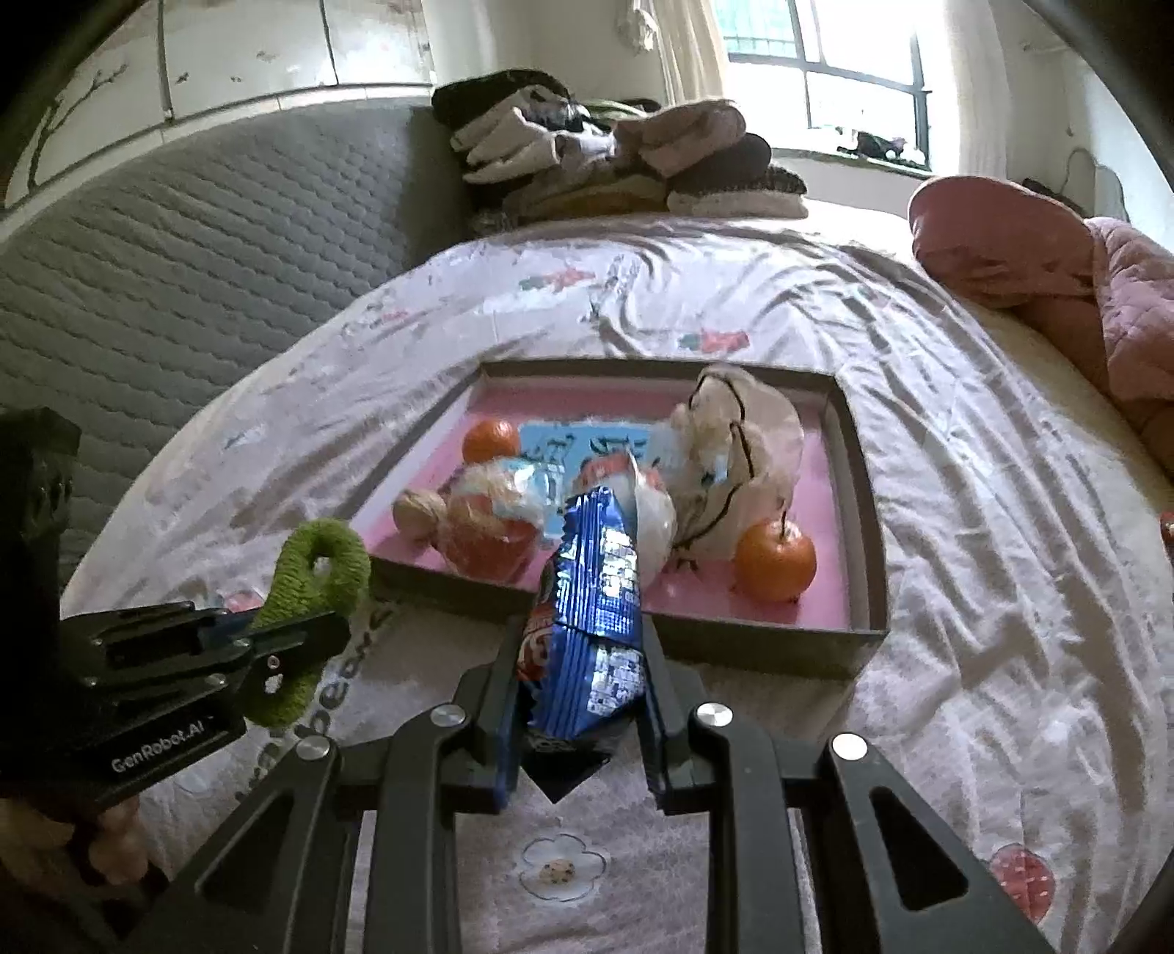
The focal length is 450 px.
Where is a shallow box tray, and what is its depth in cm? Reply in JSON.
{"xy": [859, 507], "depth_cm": 21.3}
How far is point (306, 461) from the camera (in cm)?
35.2
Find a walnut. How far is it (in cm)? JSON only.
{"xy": [419, 514], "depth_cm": 25.1}
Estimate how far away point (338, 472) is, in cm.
33.9
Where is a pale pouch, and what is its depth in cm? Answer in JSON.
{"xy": [742, 456], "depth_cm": 21.1}
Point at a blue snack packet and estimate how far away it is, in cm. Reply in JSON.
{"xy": [591, 610], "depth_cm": 9.3}
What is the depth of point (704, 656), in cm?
18.1
